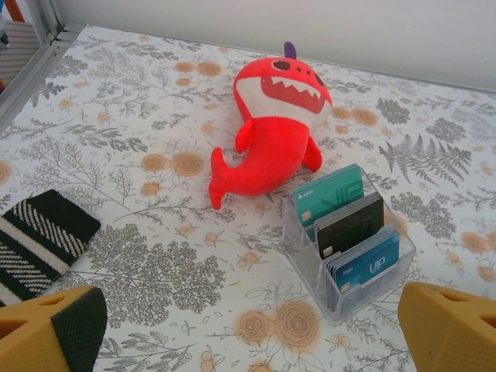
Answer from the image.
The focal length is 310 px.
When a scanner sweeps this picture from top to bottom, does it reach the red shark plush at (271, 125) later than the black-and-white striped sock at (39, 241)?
No.

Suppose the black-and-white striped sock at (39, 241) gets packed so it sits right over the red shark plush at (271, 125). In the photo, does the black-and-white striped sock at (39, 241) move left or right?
Right.

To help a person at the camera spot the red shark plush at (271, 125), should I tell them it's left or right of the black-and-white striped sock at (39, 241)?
Right.

